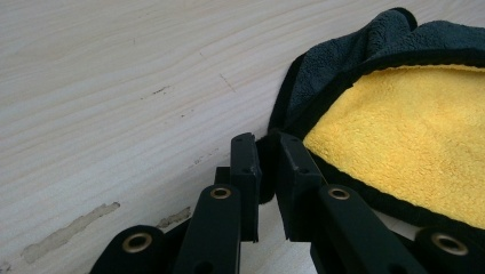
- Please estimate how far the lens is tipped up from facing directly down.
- about 30 degrees
